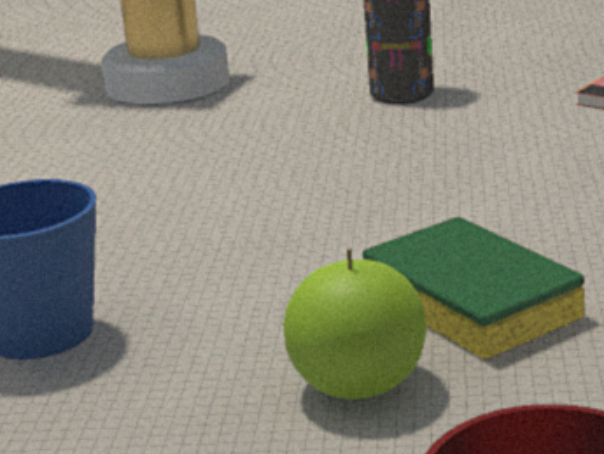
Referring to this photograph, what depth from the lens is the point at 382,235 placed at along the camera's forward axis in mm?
826

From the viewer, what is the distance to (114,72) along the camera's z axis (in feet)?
3.615

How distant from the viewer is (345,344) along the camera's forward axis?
617mm

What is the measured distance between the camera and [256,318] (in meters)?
0.741

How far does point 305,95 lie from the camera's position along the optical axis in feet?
3.599

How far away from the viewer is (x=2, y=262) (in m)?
0.688
